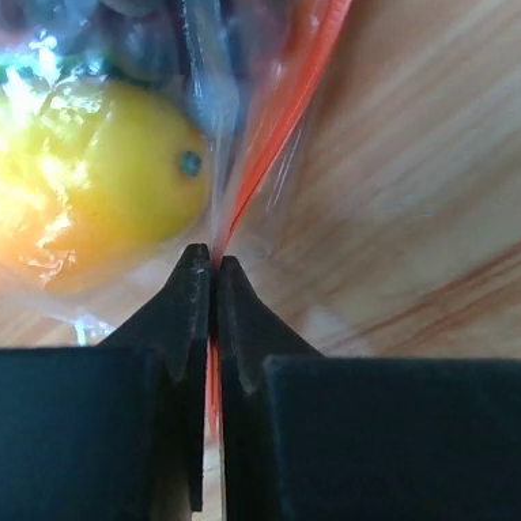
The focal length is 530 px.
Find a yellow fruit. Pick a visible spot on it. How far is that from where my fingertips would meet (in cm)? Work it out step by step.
Where the fingertips would meet: pixel (213, 265), depth ≈ 14.9 cm
Yellow fruit: pixel (46, 188), depth ≈ 13.1 cm
Forward = object depth - fingertip depth = 13.1 - 14.9 = -1.8 cm
Right of the fingertips ≈ -4.1 cm
Down from the fingertips ≈ -2.1 cm
Straight-line distance = √(forward² + right² + down²) = √((-1.8)² + (-4.1)² + (-2.1)²) = 4.9 cm
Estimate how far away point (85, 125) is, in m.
0.128
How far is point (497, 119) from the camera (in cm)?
12.0
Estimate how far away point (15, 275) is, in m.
0.142
